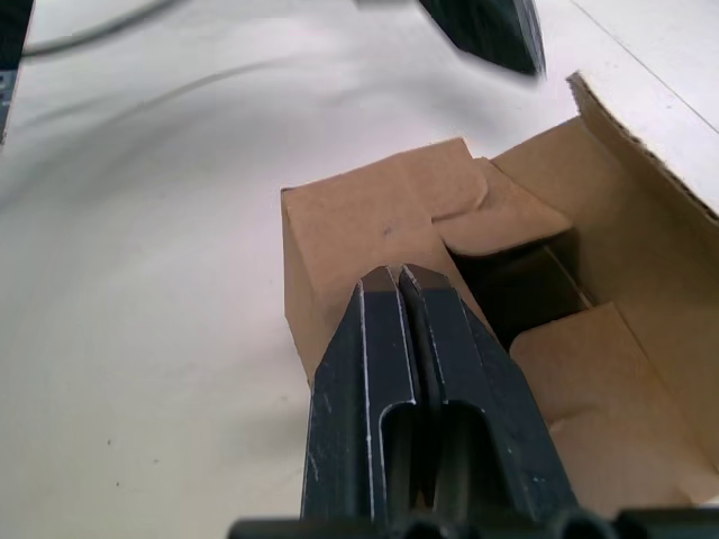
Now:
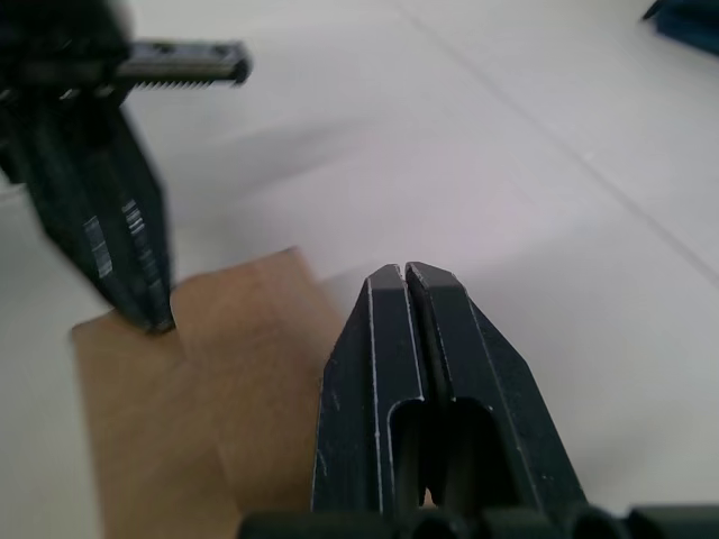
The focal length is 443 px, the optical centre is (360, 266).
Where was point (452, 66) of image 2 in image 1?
[579, 26]
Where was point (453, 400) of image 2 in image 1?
on the gripper
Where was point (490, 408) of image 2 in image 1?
on the gripper
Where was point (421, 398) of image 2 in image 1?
on the gripper
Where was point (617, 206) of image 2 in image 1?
out of view
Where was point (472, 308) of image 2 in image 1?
on the gripper
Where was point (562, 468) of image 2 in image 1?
on the gripper
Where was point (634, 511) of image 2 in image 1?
on the gripper
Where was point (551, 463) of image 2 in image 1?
on the gripper
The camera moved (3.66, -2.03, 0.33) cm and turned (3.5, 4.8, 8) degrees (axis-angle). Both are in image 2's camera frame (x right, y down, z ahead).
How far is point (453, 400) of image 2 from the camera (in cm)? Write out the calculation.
Same point in image 1: it moves with the camera, so can't triangulate
Depth ≈ 6.0 cm
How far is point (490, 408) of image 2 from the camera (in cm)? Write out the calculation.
Same point in image 1: it moves with the camera, so can't triangulate
Depth ≈ 5.9 cm
